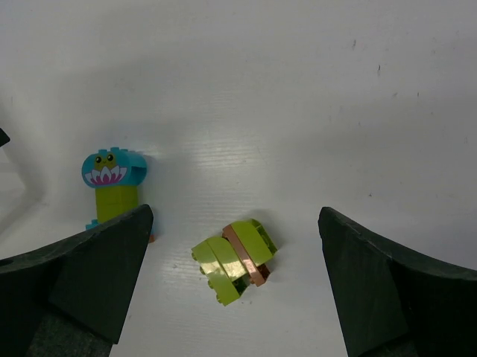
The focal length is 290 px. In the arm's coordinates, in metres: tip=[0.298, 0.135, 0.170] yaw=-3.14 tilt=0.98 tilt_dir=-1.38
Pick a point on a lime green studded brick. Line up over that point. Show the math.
Lime green studded brick: pixel (257, 243)
Spot straight below the gripper: (281, 206)
Offset right in the image ≈ -0.018 m
Offset up in the image ≈ -0.034 m
Image right, in the arm's axes = (cos(yaw), sin(yaw)) = (cos(-3.14), sin(-3.14)) = (-1.000, -0.002)
Image up, in the arm's axes = (-sin(yaw), cos(yaw)) = (0.002, -1.000)
Move = offset right × image right + offset up × image up = -0.018 × (-1.000, -0.002) + (-0.034) × (0.002, -1.000) = (0.018, 0.034) m
New position = tip + move = (0.298, 0.135) + (0.018, 0.034) = (0.316, 0.169) m
Distance to move = √(0.018² + 0.034²) = 0.038 m
Already lined up (within 0.02 m)? 0.038 ≥ 0.02, so no
